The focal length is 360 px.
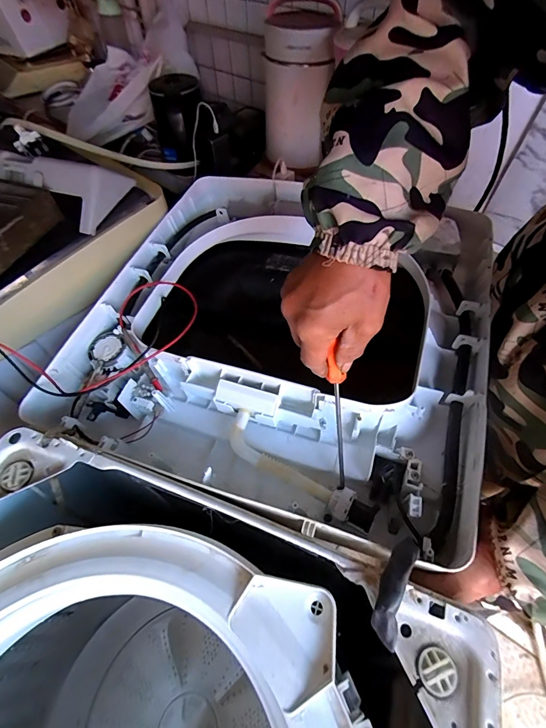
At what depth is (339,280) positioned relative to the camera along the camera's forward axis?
0.277 m

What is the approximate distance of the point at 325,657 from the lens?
35.0cm

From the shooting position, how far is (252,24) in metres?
1.001

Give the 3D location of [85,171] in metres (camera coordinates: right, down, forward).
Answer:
(-0.317, -0.330, 0.605)

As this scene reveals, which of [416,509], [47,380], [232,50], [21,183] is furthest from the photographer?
[232,50]

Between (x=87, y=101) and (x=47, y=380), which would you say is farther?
(x=87, y=101)

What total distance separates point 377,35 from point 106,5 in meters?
2.356

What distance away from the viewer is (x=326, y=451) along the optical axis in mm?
478

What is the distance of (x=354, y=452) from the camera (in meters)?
0.477

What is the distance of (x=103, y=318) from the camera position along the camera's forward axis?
583 millimetres

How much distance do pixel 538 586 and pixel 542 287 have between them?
0.267 m

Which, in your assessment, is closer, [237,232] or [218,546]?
[218,546]

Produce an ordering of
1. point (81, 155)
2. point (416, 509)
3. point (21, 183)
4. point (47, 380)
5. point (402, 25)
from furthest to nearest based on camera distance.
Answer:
point (81, 155) → point (21, 183) → point (47, 380) → point (416, 509) → point (402, 25)

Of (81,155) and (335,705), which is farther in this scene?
(81,155)

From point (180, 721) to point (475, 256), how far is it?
0.946 m

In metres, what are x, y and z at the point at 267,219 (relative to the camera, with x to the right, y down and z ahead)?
(-0.010, -0.267, 0.650)

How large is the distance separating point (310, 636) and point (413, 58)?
1.640ft

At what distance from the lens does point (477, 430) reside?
41.1cm

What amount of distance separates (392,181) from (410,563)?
32.2 cm

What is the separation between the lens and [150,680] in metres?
0.722

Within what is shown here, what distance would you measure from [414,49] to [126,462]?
18.05 inches

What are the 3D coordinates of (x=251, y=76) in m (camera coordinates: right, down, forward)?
(-0.068, -0.918, 1.108)

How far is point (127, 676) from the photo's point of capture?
72.6 centimetres
